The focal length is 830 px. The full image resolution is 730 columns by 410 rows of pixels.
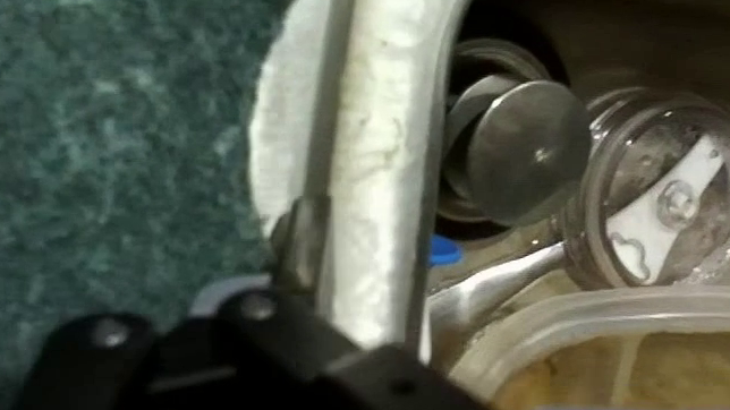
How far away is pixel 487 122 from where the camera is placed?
0.262 meters

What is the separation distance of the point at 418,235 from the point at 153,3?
0.073 m

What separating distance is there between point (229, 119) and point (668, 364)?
0.240 m

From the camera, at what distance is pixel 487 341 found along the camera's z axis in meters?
0.277

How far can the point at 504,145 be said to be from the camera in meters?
0.270

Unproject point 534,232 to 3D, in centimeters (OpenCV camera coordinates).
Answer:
(6.6, 1.1, 32.4)

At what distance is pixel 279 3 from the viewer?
0.144 meters

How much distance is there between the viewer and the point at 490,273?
32.2cm

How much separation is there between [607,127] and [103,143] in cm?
22.3

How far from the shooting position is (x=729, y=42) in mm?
309

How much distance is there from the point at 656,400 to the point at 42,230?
263 mm

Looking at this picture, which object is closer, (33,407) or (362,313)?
(33,407)

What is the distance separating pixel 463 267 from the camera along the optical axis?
31.9cm

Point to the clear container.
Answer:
(653,306)

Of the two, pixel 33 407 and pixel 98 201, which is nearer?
pixel 33 407

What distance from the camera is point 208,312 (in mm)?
137

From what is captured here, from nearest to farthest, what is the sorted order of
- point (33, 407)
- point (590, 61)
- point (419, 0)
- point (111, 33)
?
point (33, 407), point (111, 33), point (419, 0), point (590, 61)

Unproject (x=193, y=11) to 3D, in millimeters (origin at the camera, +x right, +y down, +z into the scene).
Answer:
(-29, -32, 139)
